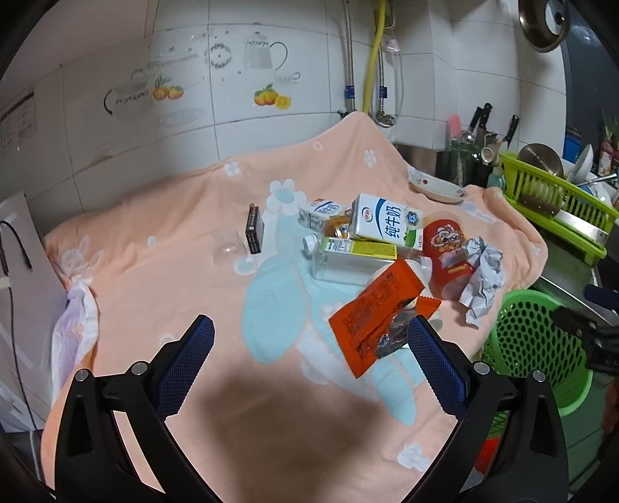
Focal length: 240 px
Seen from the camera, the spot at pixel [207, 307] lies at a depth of 29.8 cm.
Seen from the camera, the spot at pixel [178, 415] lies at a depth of 16.5 cm.
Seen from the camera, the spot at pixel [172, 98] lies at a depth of 34.2 cm.
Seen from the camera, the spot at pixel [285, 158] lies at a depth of 53.7 cm.
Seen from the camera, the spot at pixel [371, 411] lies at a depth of 17.9 cm.
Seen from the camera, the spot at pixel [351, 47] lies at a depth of 47.4 cm.
